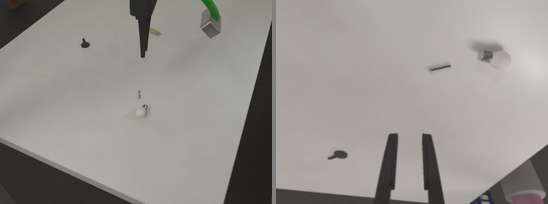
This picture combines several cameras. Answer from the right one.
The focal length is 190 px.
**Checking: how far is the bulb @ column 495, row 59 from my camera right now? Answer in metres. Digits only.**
0.195

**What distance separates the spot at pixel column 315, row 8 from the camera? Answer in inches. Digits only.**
7.0

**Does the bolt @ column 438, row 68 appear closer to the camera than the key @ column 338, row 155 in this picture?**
Yes.

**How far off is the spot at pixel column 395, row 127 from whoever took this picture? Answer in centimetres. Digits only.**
30.3

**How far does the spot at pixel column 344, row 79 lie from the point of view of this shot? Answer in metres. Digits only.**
0.237

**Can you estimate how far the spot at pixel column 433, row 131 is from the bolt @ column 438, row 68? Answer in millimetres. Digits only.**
124

